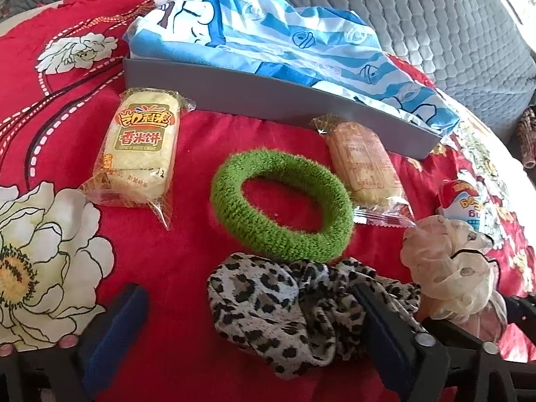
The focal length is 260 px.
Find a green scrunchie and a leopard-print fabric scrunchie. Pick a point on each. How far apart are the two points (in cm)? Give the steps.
Green scrunchie: at (259, 233), depth ≈ 11.3 cm
Leopard-print fabric scrunchie: at (296, 314), depth ≈ 9.6 cm
Offset in the image plane ≈ 3.4 cm
Depth offset = 11.3 − 9.6 = 1.7 cm
Straight-line distance = √(offset in the image plane² + depth offset²) = √(3.4² + 1.7²) = 3.8 cm
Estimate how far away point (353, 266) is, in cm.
12.0
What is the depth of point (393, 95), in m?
0.255
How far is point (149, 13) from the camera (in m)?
0.171
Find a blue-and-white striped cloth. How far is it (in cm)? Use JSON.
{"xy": [222, 19], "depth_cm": 27.8}
